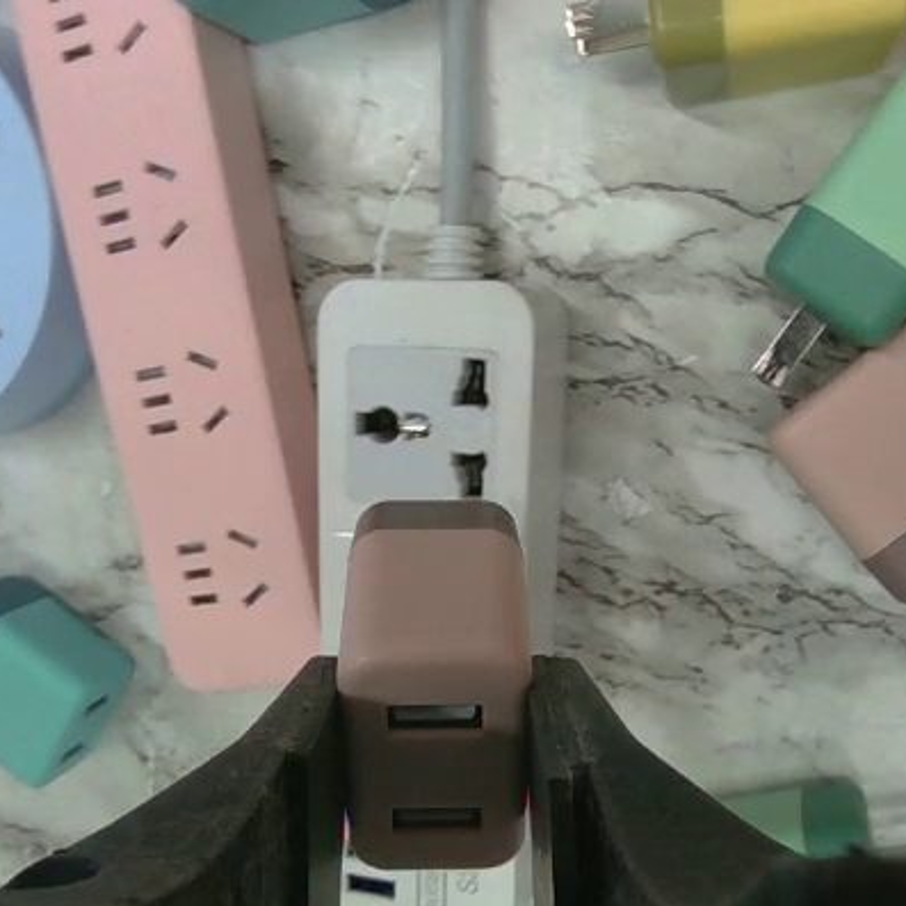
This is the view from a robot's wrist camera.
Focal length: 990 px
Q1. Longest side of the brown plug near (432, 662) — how long?
a: 9.3 cm
b: 5.5 cm
A1. b

Q2. How broad is the brown plug near (432, 662)?
A2. 2.5 cm

Q3. Which of the brown plug near (432, 662) or the green adapter near (23, 678) is the shorter distance from the camera?
a: the brown plug
b: the green adapter
A3. a

